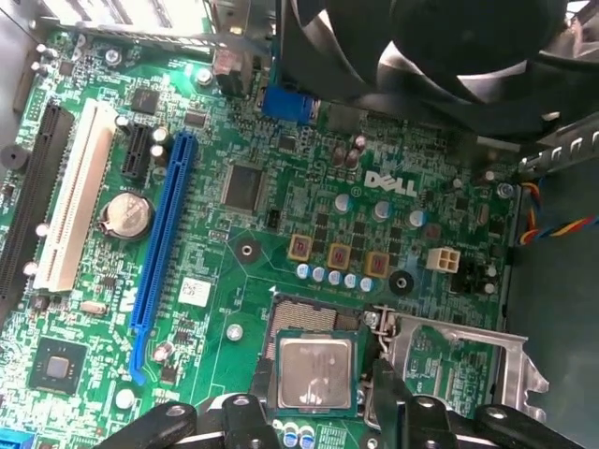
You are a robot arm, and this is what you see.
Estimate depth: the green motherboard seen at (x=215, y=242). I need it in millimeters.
Approximately 175 millimeters.
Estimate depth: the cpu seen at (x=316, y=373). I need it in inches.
Approximately 6.5 inches.
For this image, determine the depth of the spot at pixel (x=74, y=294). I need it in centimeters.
Approximately 16.9 centimeters.
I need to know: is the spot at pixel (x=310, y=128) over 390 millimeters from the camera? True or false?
False.
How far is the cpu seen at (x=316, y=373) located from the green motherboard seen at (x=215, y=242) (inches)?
Approximately 3.0 inches.
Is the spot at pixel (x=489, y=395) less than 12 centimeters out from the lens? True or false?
False.
